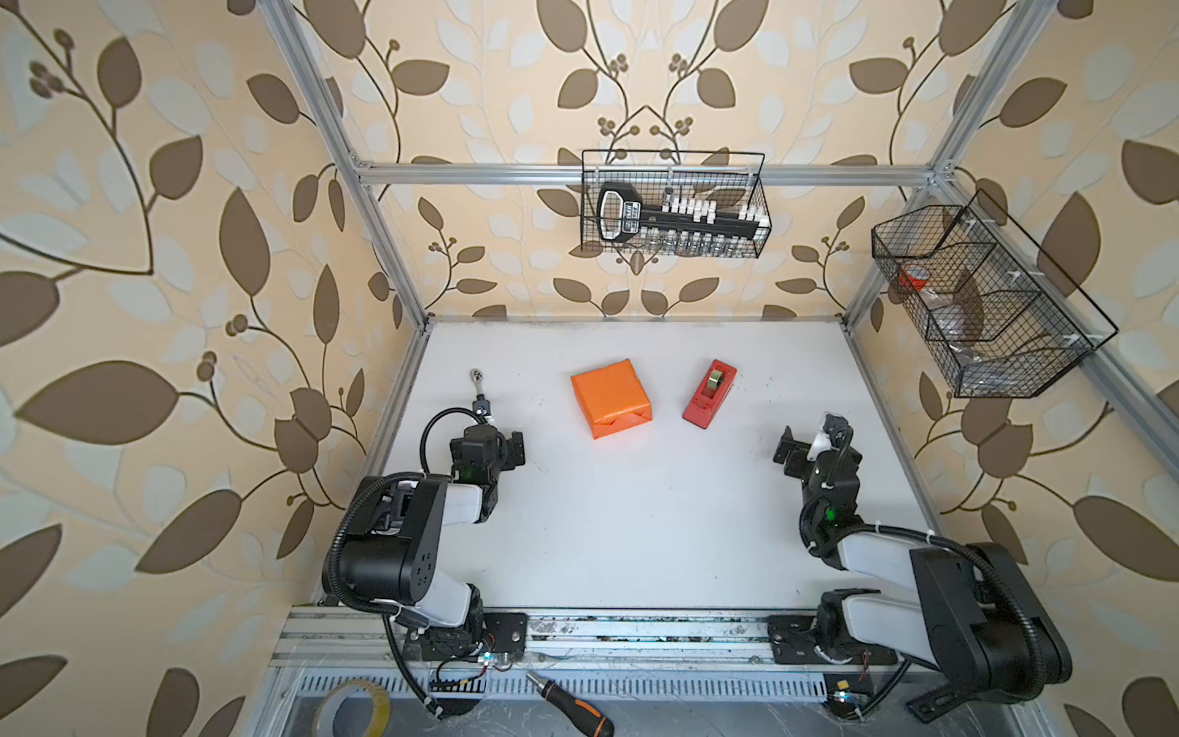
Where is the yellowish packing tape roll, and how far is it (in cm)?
(322, 725), 65.2 cm
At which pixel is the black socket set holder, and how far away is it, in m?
(621, 212), 0.852 m
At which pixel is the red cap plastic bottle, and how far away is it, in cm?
(952, 316), 80.3 cm
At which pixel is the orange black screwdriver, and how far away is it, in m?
(580, 714), 0.671 m
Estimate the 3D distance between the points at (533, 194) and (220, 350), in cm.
62.4
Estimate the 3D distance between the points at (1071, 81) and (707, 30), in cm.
55.3
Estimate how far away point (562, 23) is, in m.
0.753
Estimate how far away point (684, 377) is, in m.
1.069
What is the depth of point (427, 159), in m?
0.939
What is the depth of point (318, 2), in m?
0.735
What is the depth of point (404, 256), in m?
1.116
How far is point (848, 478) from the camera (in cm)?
67.0
